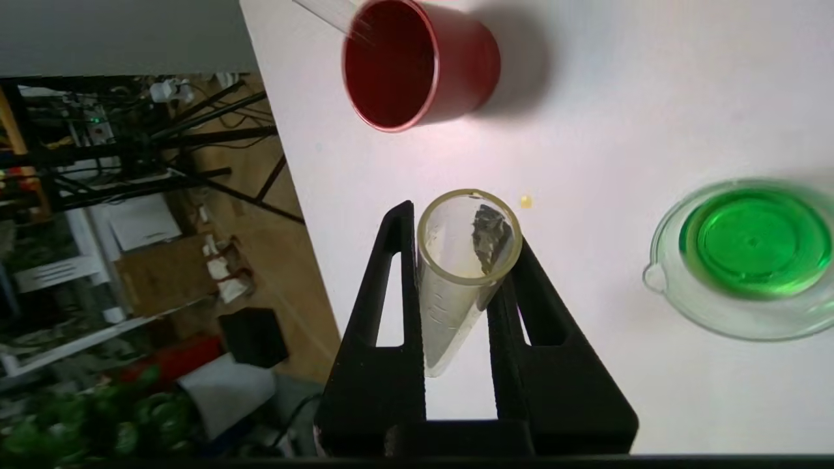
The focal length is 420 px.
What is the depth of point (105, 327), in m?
2.274
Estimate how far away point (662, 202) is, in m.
0.271
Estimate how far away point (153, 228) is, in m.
2.382
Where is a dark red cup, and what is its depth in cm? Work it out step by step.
Position in the image: (421, 57)
Edge pixels: (343, 66), (500, 66)
Span in the image = 500 - 343 = 157 px
Actual span ≈ 11.3 cm
Distance = focal length * actual span / span in the image = 420 * 11.3 / 157 = 30.2 cm
